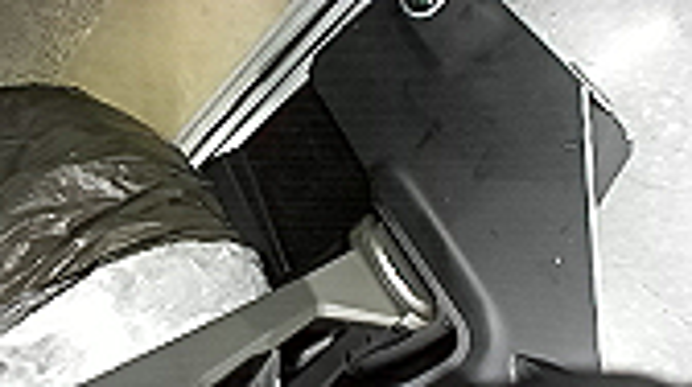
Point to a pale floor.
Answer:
(648,269)

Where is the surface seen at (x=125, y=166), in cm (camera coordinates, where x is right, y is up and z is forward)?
(-18.2, 2.2, 30.8)

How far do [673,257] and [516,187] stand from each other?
357 mm

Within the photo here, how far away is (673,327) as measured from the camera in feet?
1.83

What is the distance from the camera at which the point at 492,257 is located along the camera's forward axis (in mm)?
384

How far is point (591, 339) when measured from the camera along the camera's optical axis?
1.143 feet

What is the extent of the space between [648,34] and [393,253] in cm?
52.6

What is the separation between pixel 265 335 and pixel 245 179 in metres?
0.36

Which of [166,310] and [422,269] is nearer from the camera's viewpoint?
[166,310]

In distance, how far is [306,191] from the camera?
19.69 inches

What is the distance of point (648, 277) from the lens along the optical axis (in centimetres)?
55.8

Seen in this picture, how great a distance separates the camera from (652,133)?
1.784ft

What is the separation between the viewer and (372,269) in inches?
13.63

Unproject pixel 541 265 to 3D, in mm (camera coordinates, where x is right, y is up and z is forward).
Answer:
(192, -71, 365)

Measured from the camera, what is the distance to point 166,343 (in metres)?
0.19

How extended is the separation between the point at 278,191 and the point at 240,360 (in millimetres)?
339

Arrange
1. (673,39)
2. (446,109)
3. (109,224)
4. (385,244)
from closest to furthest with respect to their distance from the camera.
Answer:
(109,224) → (385,244) → (446,109) → (673,39)

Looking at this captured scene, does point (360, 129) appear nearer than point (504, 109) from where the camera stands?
No
